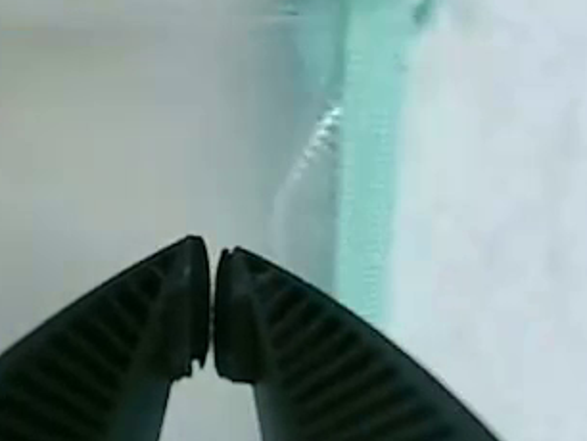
Along the viewing direction, how far away is point (421,394) in inches? Round it. Spell it out. Answer: Four inches.
Judge whether point (282,108) lies more than 9.1 inches away from the camera. True or false? Answer: False.
Looking at this photo, what's the depth of point (139,348) in inches? Round it. Spell it out. Answer: Four inches.
Which one's nearer, point (162,349) or point (183,0)? Answer: Point (162,349).
Estimate the camera's range to point (413,16). I need it in inches. Round it. Spell it out. Answer: Six inches.
